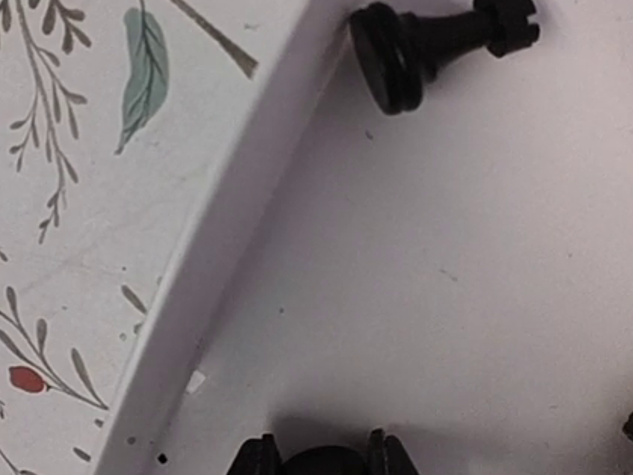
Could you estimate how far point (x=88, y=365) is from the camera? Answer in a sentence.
The camera is 10.4 centimeters from point (x=88, y=365).
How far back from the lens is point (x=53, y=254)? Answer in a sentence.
I'd say 10.0 centimeters.
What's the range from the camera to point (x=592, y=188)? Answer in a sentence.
Its depth is about 8.2 centimeters.
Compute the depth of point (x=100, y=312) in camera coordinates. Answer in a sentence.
I'd estimate 10.1 centimeters.
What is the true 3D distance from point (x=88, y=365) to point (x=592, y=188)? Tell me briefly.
Somewhere around 10.8 centimeters.
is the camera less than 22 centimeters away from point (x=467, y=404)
yep
